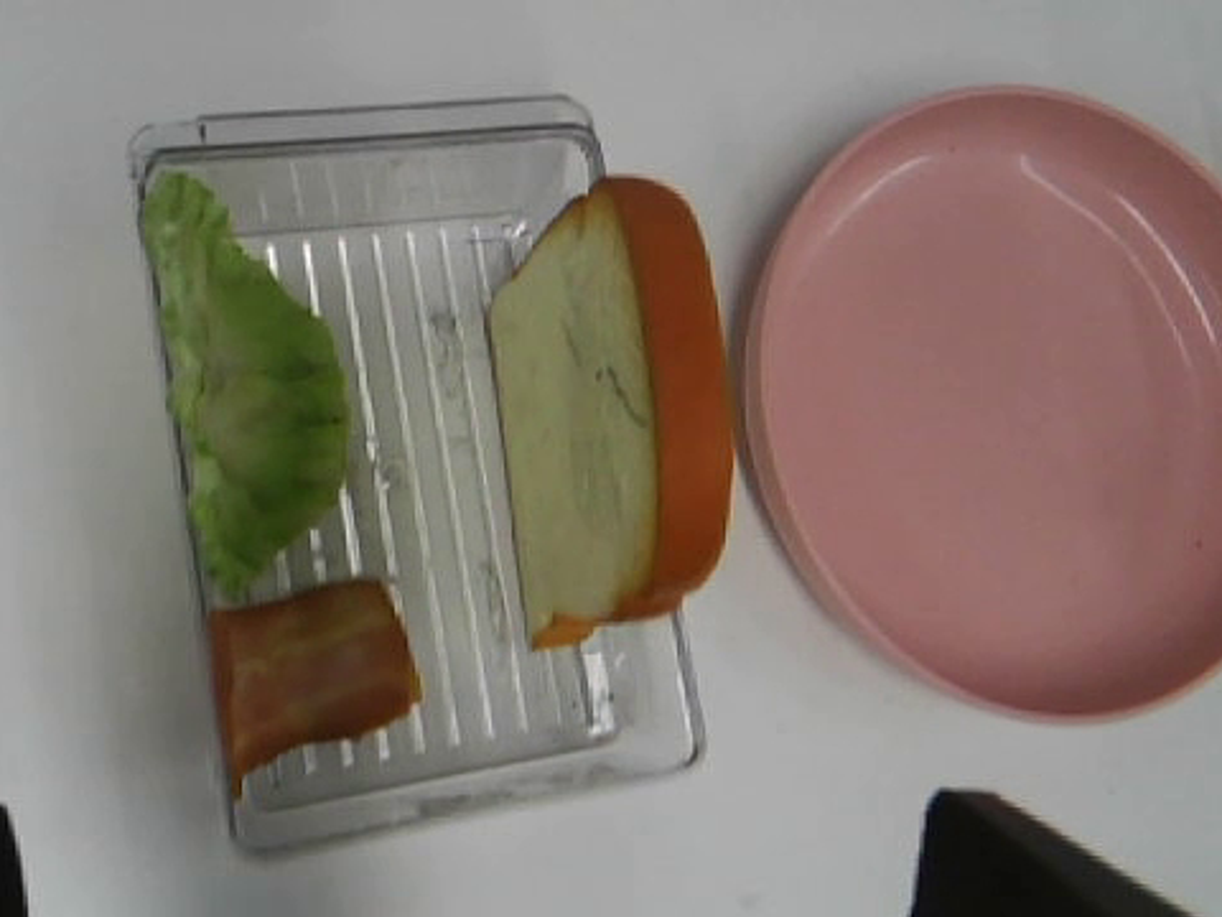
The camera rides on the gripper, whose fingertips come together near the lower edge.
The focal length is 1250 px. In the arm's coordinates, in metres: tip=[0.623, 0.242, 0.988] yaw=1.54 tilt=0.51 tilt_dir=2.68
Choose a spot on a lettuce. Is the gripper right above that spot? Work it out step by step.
Lettuce: pixel (258, 383)
Going straight down, the gripper lands at: (255, 748)
Error right in the image ≈ 0.000 m
Error up in the image ≈ 0.107 m
Image right, in the arm's axes = (cos(yaw), sin(yaw)) = (cos(1.54), sin(1.54)) = (0.031, 1.000)
Image up, in the arm's axes = (-sin(yaw), cos(yaw)) = (-1.000, 0.031)
Move = error right × image right + error up × image up = 0.000 × (0.031, 1.000) + 0.107 × (-1.000, 0.031) = (-0.107, 0.003) m
New position = tip + move = (0.623, 0.242) + (-0.107, 0.003) = (0.516, 0.245) m
Length of the move = √((-0.107)² + 0.003²) = 0.107 m
Lined up (within 0.02 m)? 0.107 ≥ 0.02, so no
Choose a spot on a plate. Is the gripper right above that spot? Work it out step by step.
Plate: pixel (1017, 337)
Going straight down, the gripper lands at: (255, 748)
Error right in the image ≈ 0.263 m
Error up in the image ≈ 0.142 m
Image right, in the arm's axes = (cos(yaw), sin(yaw)) = (cos(1.54), sin(1.54)) = (0.031, 1.000)
Image up, in the arm's axes = (-sin(yaw), cos(yaw)) = (-1.000, 0.031)
Move = error right × image right + error up × image up = 0.263 × (0.031, 1.000) + 0.142 × (-1.000, 0.031) = (-0.134, 0.267) m
New position = tip + move = (0.623, 0.242) + (-0.134, 0.267) = (0.489, 0.509) m
Length of the move = √((-0.134)² + 0.267²) = 0.299 m
Lined up (within 0.02 m)? 0.299 ≥ 0.02, so no
